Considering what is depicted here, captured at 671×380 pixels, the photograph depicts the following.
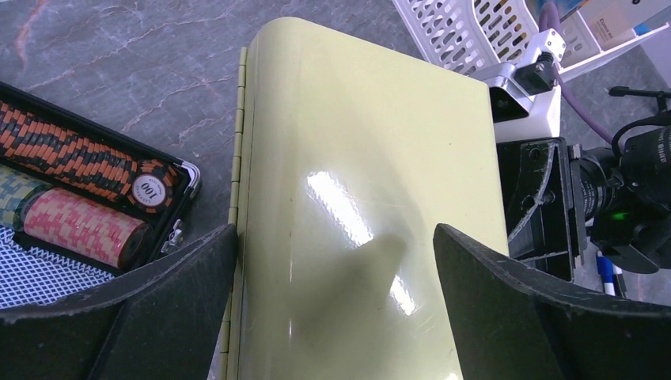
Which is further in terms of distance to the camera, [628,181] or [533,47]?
[628,181]

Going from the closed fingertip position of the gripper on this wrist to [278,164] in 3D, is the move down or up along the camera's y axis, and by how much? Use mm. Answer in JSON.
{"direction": "up", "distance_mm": 30}

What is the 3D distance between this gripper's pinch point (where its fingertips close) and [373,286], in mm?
29

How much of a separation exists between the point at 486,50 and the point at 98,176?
1.251ft

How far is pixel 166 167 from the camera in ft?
0.941

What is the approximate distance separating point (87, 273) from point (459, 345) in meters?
0.276

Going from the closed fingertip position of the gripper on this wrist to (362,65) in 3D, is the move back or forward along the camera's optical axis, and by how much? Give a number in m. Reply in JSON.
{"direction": "forward", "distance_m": 0.021}

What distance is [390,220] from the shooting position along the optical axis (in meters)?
0.161

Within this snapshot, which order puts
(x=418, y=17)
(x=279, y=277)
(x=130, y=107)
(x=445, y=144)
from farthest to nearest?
(x=418, y=17) → (x=130, y=107) → (x=445, y=144) → (x=279, y=277)

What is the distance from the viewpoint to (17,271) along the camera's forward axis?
0.809 ft

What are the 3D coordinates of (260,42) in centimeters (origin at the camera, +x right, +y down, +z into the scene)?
(-3.9, -7.2, 16.5)

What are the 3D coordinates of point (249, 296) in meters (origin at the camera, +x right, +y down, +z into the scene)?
(-0.037, 0.042, 0.137)

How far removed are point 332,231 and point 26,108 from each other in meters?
0.288

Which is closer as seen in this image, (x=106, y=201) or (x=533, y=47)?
(x=533, y=47)

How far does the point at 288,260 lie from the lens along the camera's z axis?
138 millimetres

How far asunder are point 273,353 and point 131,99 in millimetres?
298

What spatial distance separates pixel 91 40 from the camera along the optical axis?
1.061 feet

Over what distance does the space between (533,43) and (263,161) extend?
0.216 meters

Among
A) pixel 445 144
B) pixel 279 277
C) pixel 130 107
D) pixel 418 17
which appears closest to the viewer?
pixel 279 277

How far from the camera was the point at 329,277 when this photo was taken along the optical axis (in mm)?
143

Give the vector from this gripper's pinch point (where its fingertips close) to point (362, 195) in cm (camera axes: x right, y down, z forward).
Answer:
(1.2, -1.6, 0.7)

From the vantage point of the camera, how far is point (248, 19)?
37.8 centimetres

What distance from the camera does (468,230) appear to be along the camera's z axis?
0.180m

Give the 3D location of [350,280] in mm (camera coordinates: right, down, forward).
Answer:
(4, 38, 147)

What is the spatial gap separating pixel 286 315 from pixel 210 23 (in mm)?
345

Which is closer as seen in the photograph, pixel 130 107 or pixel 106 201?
pixel 106 201

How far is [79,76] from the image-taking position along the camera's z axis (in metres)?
0.313
